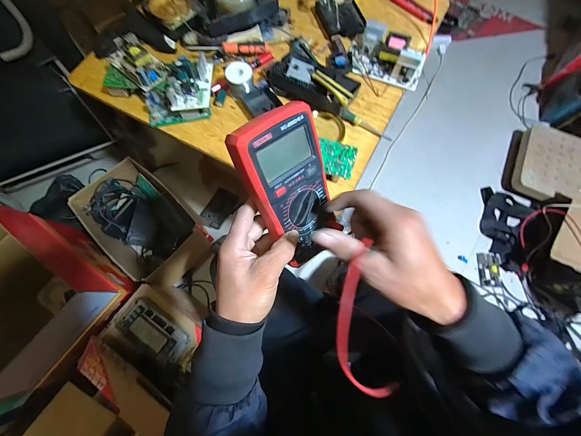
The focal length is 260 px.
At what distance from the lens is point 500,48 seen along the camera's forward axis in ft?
4.144

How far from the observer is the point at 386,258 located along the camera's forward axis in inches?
9.18

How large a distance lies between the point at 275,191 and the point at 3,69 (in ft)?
3.560

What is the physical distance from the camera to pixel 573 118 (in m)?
1.041

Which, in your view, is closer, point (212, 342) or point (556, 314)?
point (212, 342)

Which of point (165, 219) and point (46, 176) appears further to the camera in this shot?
point (46, 176)

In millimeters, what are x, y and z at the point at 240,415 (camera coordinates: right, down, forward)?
(-49, 193, 253)

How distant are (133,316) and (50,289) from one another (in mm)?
549

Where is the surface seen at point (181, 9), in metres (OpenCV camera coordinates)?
(-0.235, -0.451, 0.561)

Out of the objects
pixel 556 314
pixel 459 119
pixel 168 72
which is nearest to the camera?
pixel 168 72

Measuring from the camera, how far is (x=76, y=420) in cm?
59.4

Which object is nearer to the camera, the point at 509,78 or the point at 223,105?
the point at 223,105

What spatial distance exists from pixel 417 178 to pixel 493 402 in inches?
40.03

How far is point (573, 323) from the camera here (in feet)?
2.840

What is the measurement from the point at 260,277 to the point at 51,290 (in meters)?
1.059

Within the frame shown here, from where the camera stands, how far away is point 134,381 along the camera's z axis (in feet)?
1.903

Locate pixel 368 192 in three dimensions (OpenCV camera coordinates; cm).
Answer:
(7.7, -2.5, 25.7)

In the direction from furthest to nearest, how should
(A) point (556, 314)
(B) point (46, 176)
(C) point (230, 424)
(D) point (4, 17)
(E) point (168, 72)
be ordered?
(B) point (46, 176) → (A) point (556, 314) → (D) point (4, 17) → (E) point (168, 72) → (C) point (230, 424)

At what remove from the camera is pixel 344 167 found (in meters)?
0.460

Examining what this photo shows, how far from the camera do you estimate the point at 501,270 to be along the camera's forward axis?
975 mm

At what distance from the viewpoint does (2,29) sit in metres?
0.598

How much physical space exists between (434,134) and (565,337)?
88.7 centimetres

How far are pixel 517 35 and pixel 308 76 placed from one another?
57.15 inches
